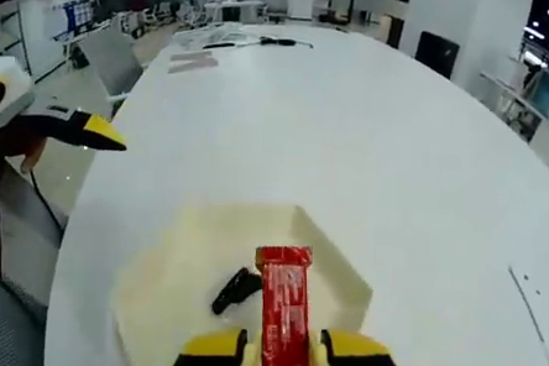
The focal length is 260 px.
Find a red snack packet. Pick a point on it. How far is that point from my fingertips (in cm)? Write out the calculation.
Where the fingertips would meet: at (308, 323), depth ≈ 12.8 cm
Red snack packet: at (282, 308), depth ≈ 14.3 cm
Ahead = object depth − fingertip depth = 14.3 − 12.8 = 1.5 cm
Right of the fingertips ≈ -1.4 cm
Down from the fingertips ≈ -0.3 cm
Total distance = √(ahead² + right² + down²) = √(1.5² + (-1.4)² + (-0.3)²) = 2.1 cm
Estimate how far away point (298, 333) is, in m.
0.13
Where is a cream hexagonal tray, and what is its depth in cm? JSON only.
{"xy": [174, 285], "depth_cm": 22.0}
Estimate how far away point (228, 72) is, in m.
0.60
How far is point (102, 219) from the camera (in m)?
0.27
